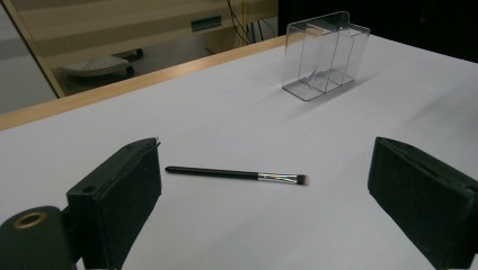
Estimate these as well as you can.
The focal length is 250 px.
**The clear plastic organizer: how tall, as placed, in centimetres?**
Approx. 10.0 cm

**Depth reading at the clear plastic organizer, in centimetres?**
Approx. 33.4 cm

